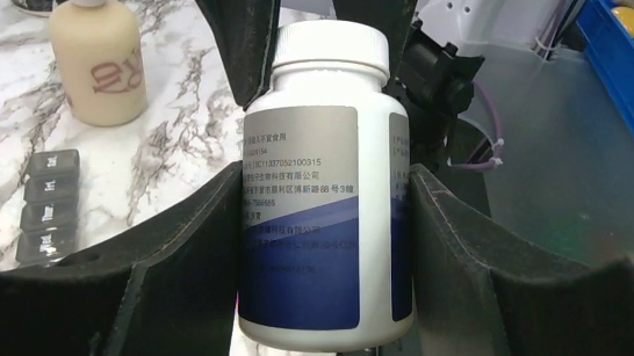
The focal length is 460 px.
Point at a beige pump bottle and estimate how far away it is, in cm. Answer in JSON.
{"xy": [95, 37], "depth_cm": 41.0}
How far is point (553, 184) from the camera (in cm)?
55.4
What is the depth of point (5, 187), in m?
0.406
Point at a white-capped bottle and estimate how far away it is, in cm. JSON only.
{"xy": [325, 287], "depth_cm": 10.9}
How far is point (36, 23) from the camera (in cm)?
58.0
